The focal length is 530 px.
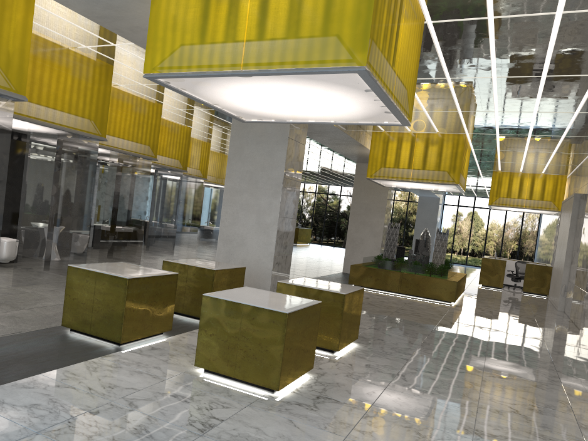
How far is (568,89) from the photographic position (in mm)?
13465

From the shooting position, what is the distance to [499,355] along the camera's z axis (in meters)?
12.6

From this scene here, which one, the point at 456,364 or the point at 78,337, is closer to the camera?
the point at 78,337

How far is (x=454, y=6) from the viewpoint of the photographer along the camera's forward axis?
29.5ft

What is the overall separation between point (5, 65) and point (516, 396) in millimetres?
9758

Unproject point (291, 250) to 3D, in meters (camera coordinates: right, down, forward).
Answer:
(-0.11, 0.81, 14.89)

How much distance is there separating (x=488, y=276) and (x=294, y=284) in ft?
71.5

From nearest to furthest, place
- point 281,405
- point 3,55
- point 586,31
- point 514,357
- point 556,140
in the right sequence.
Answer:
point 281,405 < point 3,55 < point 586,31 < point 514,357 < point 556,140

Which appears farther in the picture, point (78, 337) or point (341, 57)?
point (78, 337)

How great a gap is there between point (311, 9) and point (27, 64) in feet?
16.6

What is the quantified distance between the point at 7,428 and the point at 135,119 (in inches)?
553

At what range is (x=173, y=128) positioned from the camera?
22618mm

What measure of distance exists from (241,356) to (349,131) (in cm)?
1291

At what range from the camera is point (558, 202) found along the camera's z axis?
29.2 meters

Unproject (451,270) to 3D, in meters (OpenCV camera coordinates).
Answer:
(5.76, 1.92, 22.14)

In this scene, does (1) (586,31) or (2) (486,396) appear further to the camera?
(1) (586,31)

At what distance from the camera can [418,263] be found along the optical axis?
21530 mm

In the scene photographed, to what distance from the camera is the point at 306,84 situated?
724cm

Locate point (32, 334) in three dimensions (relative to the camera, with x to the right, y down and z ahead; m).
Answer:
(-4.19, 1.86, 8.00)

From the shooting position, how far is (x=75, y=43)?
11.9 metres

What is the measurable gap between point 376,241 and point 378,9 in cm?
2076

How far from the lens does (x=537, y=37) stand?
10259 millimetres

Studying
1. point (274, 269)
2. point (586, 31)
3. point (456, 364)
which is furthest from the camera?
point (274, 269)
